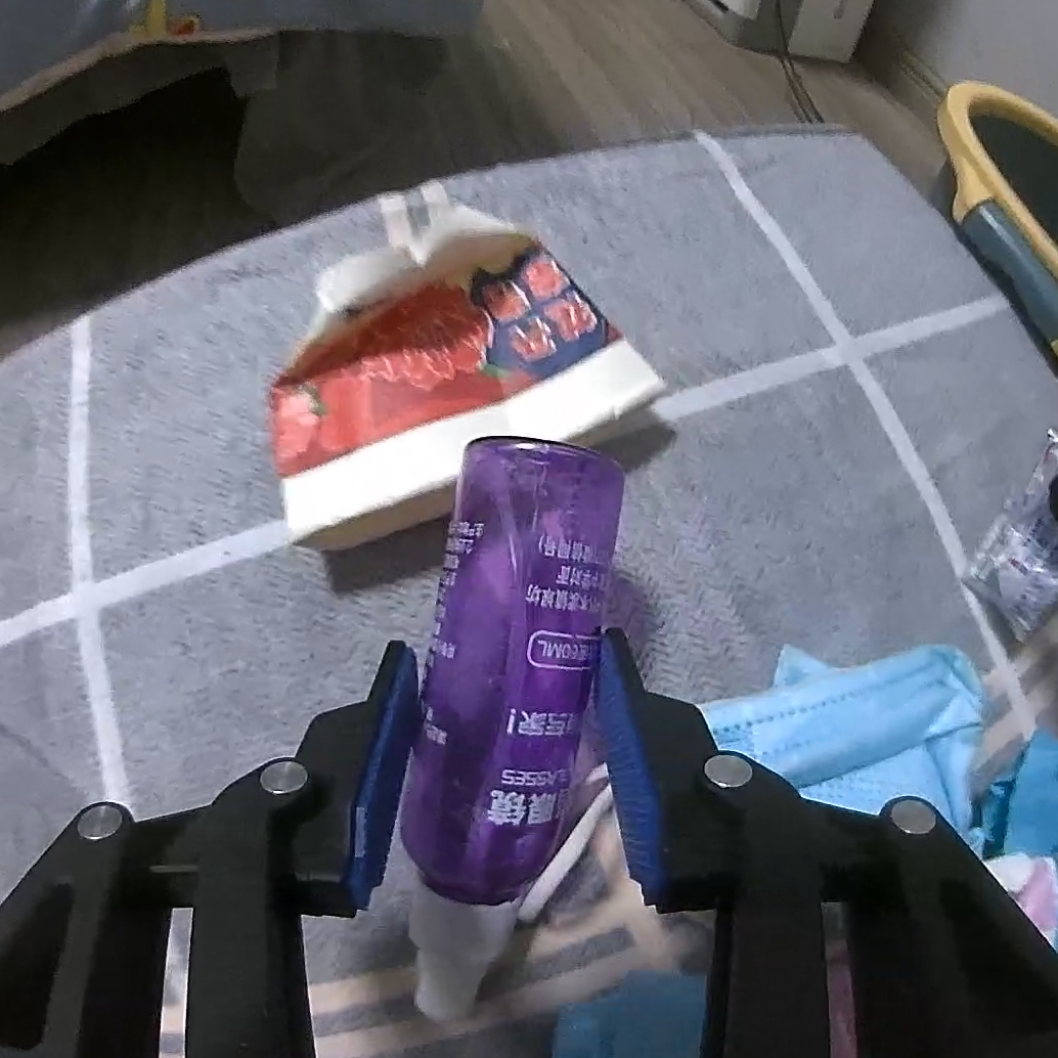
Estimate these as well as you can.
If a line-scan sensor read this frame column by column starting from the right edge, which would it capture first, the wrapper or the purple bottle near (525, 644)?
=> the wrapper
Suppose something hits the purple bottle near (525, 644) on the side opposite the wrapper. Does the purple bottle near (525, 644) move left or right in the image?
=> right
